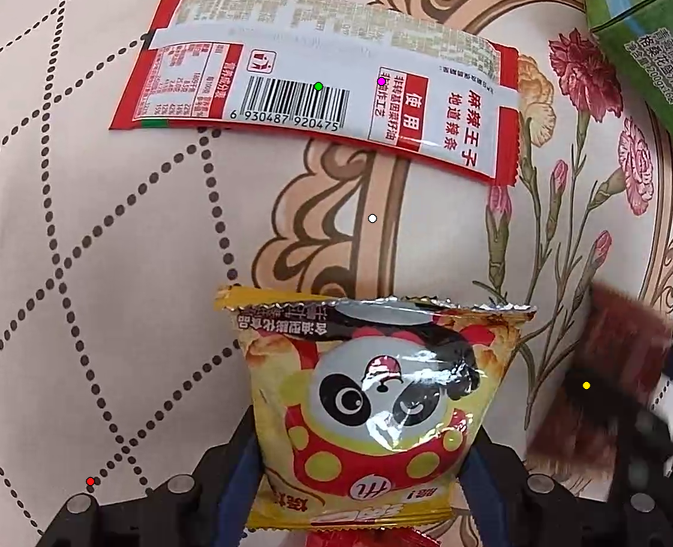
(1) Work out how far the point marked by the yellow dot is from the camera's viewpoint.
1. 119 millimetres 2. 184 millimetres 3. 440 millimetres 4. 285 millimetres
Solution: 1
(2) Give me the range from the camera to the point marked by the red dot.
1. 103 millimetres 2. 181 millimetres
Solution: 1
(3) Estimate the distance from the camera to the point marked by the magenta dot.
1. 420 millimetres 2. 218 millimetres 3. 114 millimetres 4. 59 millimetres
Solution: 3
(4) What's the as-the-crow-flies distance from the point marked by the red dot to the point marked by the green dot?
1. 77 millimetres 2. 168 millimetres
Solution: 2
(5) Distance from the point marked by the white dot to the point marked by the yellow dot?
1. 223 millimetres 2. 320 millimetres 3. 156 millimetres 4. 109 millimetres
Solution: 4
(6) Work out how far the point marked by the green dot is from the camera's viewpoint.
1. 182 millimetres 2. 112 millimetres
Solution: 2
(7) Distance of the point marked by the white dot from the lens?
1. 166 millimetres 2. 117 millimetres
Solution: 2
